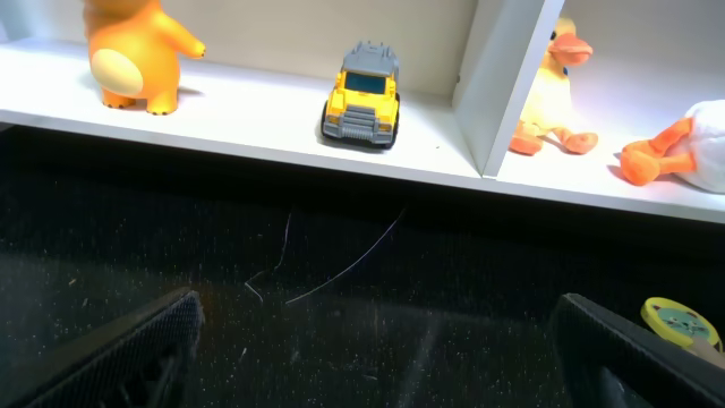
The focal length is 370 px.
**Determine the additional camera distance of the surface at <30, 44> over the surface at <378, 387>. (Unit: m)**
0.185

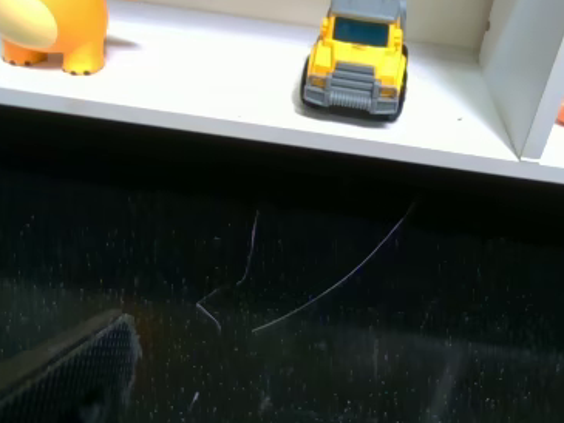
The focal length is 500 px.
**Determine the additional camera distance of the surface at <442, 30> over the surface at <178, 324>. (Unit: m)**
0.155

